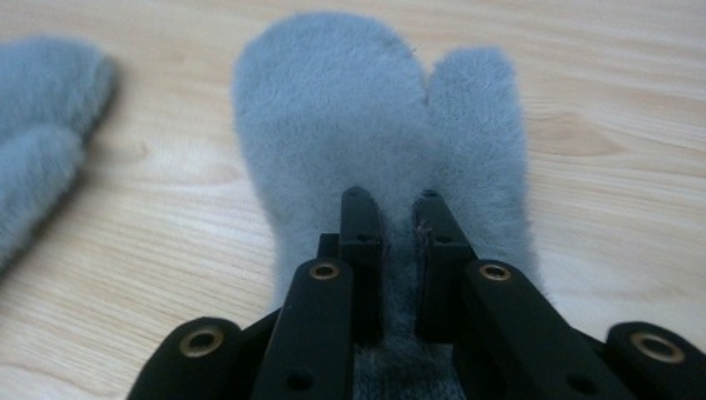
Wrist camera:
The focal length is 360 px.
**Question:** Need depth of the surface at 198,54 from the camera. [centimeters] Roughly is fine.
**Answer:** 21cm.

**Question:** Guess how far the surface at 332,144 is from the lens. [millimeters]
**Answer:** 104mm.

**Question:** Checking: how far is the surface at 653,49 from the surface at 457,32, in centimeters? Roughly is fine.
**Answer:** 11cm.

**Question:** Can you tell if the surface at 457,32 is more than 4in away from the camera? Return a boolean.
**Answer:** True

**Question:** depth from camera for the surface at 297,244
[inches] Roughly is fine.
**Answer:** 4in.

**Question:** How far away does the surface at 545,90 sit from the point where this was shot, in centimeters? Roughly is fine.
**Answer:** 19cm.

